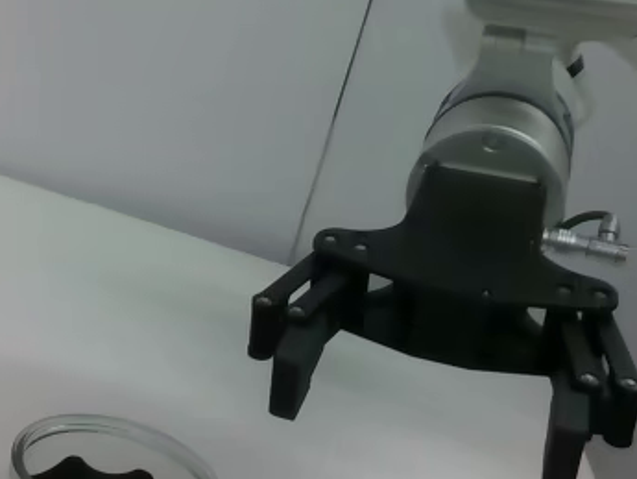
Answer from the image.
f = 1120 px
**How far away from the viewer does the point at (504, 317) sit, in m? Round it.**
About 0.35 metres.

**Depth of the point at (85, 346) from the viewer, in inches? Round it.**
About 23 inches.

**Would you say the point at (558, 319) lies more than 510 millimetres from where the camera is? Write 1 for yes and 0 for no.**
0

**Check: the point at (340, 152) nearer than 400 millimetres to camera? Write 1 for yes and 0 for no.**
0

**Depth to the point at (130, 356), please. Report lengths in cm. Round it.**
About 60 centimetres.

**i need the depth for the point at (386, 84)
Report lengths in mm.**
About 825 millimetres.

